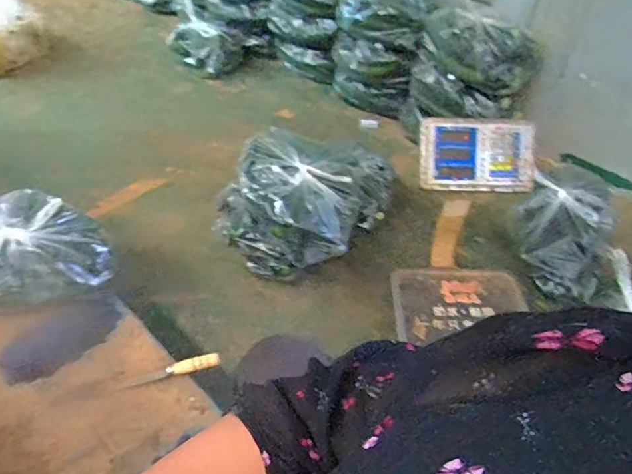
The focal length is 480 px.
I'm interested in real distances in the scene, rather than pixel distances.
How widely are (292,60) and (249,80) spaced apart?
0.655ft

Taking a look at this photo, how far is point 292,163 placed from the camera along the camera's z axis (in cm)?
114.7

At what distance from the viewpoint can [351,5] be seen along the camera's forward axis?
168.6 centimetres

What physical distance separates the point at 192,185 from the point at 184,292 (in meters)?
0.461

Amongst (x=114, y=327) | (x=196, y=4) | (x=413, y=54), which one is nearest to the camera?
(x=114, y=327)

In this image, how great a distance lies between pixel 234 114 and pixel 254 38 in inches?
15.76

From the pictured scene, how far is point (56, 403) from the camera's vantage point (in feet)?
2.685

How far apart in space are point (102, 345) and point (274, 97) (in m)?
1.360

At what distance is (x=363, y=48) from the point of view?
1.718 m

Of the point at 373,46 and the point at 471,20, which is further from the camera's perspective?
the point at 373,46

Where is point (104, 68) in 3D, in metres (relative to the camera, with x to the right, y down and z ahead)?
(-0.917, -0.726, 2.102)

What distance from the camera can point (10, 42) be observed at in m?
1.919

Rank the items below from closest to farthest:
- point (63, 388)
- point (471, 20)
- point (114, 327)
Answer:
point (63, 388), point (114, 327), point (471, 20)

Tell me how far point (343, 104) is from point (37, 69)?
4.250 feet

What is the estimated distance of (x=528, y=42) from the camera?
1.437 metres

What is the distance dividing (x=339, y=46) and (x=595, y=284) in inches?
47.19

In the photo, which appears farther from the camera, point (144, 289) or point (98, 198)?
point (98, 198)

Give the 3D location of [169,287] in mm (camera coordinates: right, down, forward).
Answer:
(-368, 129, 1180)

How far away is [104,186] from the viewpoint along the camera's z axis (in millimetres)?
1580

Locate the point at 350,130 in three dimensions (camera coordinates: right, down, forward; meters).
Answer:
(0.133, -0.407, 1.875)

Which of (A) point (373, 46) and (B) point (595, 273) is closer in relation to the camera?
(B) point (595, 273)

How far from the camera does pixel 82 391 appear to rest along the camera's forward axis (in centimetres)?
83.3

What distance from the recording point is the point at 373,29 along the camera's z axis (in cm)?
165.2
